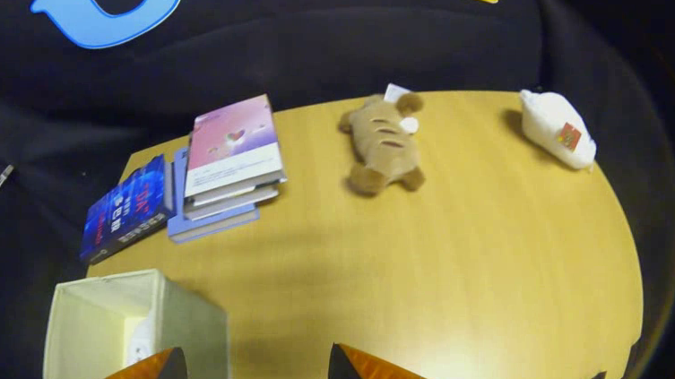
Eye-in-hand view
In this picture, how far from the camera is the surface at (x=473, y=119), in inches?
22.7 in
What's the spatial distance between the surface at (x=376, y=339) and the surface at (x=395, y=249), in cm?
14.5 cm
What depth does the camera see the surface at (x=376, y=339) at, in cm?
32.6 cm
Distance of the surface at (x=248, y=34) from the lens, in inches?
22.5 in
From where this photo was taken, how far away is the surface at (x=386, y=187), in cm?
48.7 cm
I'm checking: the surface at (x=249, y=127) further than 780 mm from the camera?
no
